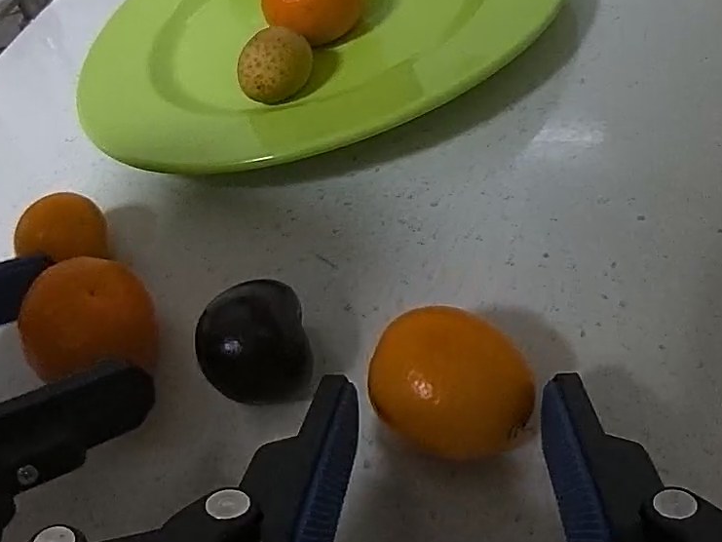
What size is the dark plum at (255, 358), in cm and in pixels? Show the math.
Real size ≈ 2.8 cm
Edge pixels: (237, 284), (266, 403)
Apparent size = sqrt((266 - 237)^2 + (403 - 284)^2) = 122 px
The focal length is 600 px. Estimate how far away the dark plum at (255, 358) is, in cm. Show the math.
Distance from the camera = focal length * real size / apparent size = 600 * 2.8 / 122 = 13.8 cm
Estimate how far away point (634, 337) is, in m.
0.14
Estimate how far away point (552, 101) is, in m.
0.19
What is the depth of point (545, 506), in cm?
11.7
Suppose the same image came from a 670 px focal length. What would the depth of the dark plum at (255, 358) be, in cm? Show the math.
Distance from the camera = focal length * real size / apparent size = 670 * 2.8 / 122 = 15.4 cm
